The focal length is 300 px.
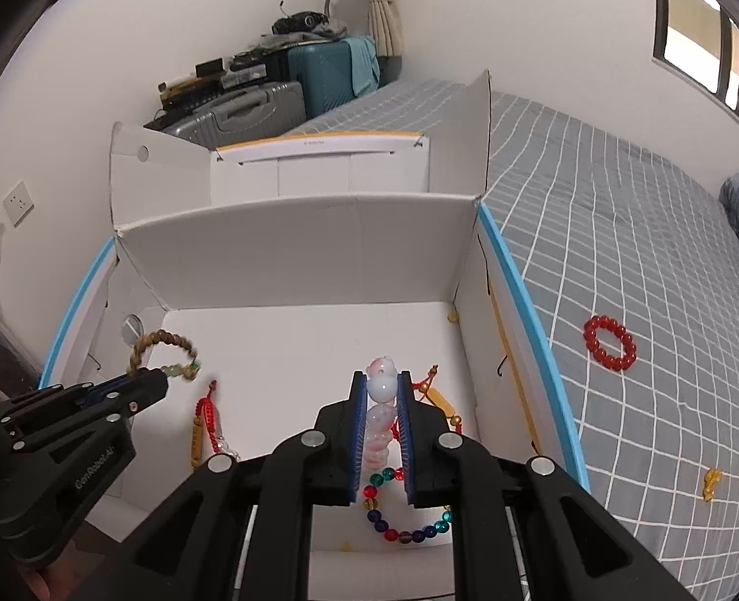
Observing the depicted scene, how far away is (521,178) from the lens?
1.703ft

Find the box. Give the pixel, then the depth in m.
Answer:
(298, 244), 0.242 m

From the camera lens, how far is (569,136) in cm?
67.5

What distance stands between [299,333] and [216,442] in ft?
0.418

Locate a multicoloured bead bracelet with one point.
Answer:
[405, 536]

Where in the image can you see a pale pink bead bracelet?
[381,380]

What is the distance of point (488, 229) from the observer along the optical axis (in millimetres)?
194

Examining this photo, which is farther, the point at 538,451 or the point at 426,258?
the point at 426,258

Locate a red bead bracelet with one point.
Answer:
(610, 341)

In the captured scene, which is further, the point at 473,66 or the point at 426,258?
the point at 473,66

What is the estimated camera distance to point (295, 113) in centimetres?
76.7

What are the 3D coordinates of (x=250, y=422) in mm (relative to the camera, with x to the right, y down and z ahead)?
(-100, 101, 223)

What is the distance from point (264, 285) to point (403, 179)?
0.263 m

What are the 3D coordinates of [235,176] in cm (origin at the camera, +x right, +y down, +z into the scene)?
(-21.0, -19.3, 41.0)

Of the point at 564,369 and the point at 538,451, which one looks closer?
the point at 538,451

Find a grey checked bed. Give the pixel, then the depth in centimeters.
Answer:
(620, 209), 46.6 centimeters

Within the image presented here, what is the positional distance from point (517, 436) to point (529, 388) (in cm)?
3.7

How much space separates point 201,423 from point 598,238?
59.3 centimetres

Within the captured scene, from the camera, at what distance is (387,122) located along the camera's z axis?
0.711 meters

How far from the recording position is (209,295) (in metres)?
0.283

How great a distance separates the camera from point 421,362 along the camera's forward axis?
10.09 inches

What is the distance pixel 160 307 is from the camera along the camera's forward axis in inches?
11.31

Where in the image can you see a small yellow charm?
[709,483]
